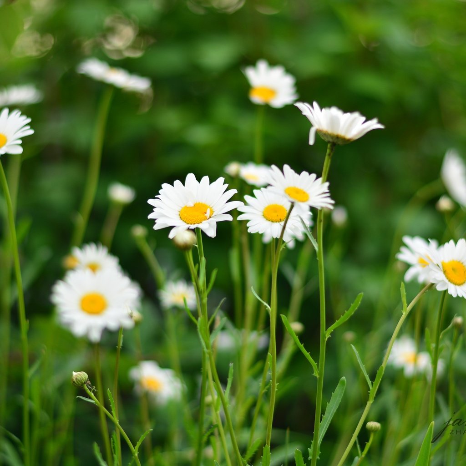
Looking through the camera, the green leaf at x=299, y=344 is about 36 cm away.
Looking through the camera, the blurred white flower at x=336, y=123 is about 37 cm away.
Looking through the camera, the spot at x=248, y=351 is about 51 cm away.
